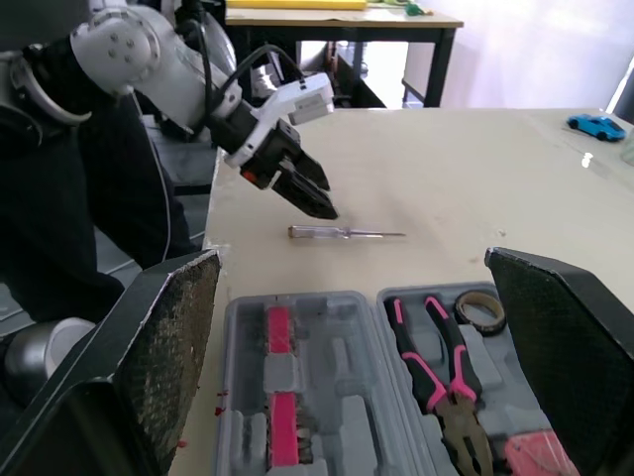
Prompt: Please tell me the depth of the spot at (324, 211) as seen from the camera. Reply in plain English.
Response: The camera sees the spot at (324, 211) at a depth of 39.8 centimetres.

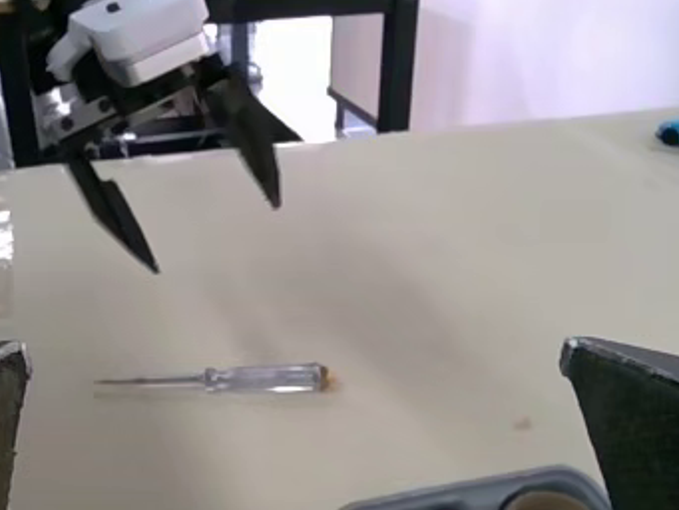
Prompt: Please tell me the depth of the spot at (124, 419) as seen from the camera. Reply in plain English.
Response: The camera sees the spot at (124, 419) at a depth of 39.2 centimetres.

